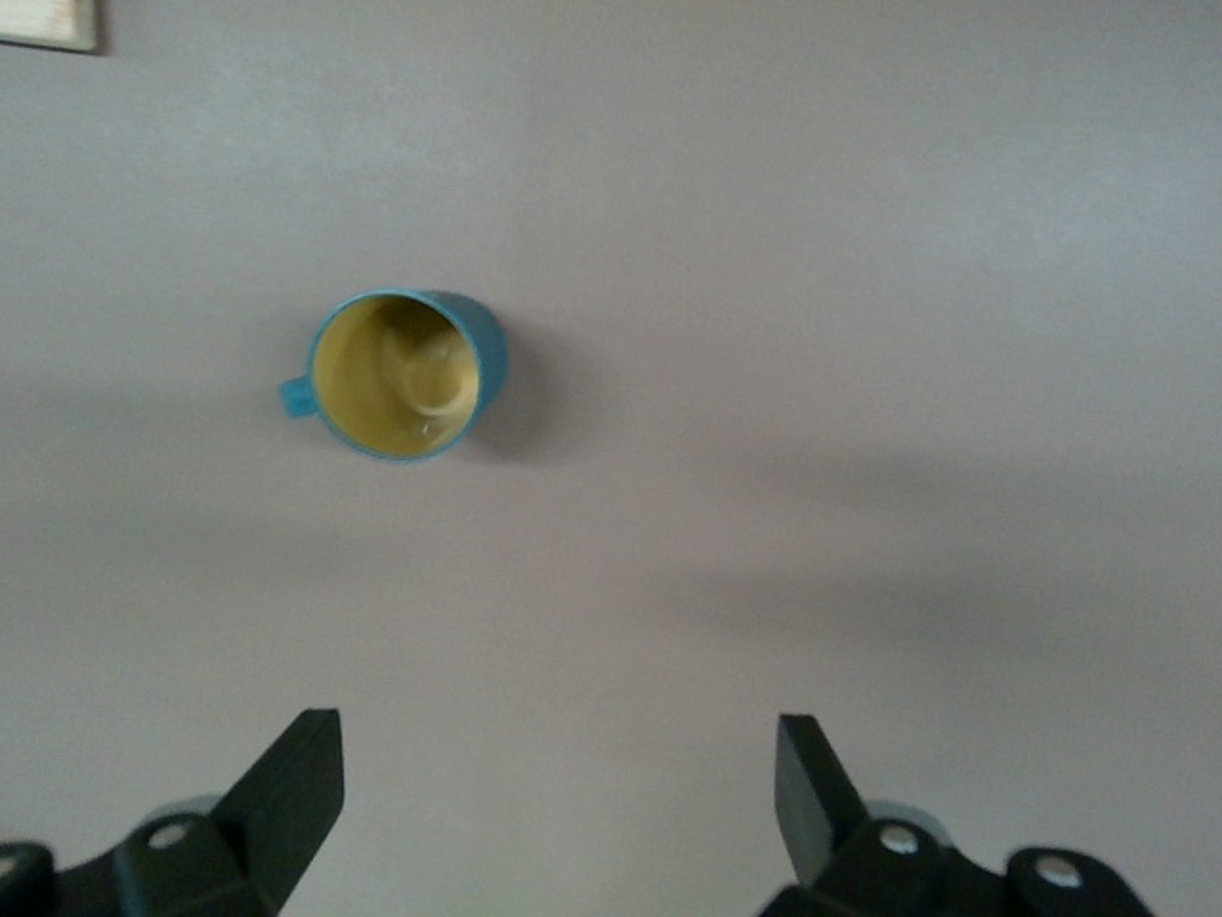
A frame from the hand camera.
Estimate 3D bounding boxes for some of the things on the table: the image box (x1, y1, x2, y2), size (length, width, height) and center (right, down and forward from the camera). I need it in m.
blue mug: [279, 288, 508, 462], [0.092, 0.087, 0.091], [-0.105, -0.051, 0.399] m

